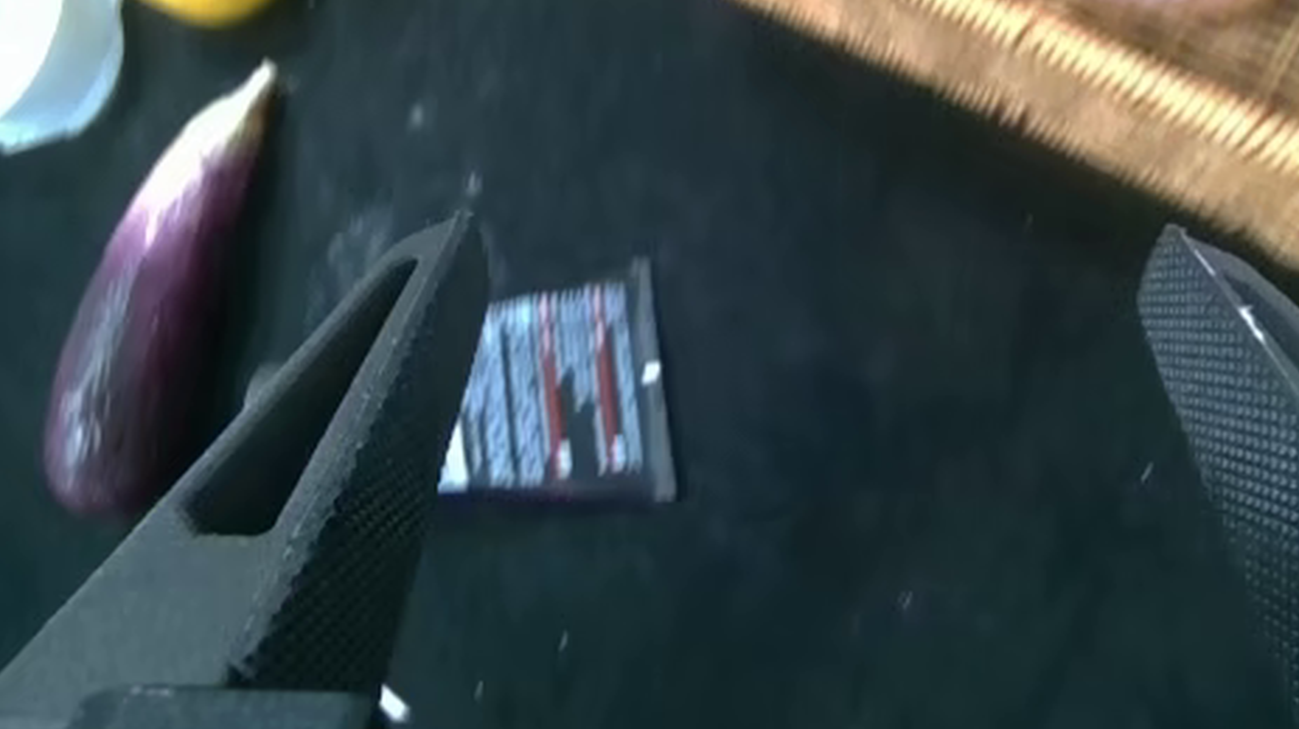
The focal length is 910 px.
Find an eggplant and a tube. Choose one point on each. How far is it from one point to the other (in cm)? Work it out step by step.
Eggplant: at (152, 329), depth ≈ 31.8 cm
Tube: at (559, 388), depth ≈ 28.8 cm
Offset in the image plane ≈ 15.1 cm
Depth offset = 31.8 - 28.8 = 3.0 cm
Distance = sqrt(offset in the image plane^2 + depth offset^2) = sqrt(15.1^2 + 3.0^2) = 15.4 cm
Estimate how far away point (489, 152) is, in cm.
32.9
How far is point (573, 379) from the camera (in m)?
0.29
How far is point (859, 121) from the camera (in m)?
0.29
